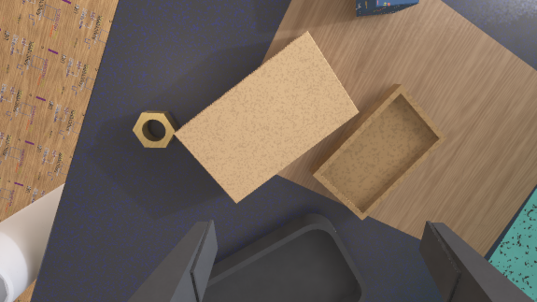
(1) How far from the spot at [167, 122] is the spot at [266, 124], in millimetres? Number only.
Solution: 110
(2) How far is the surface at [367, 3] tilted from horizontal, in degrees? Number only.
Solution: 90
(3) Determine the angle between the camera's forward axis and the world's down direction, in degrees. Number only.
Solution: 15
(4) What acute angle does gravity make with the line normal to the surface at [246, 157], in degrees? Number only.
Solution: 0
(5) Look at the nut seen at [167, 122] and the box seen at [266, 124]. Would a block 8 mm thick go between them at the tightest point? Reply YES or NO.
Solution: NO
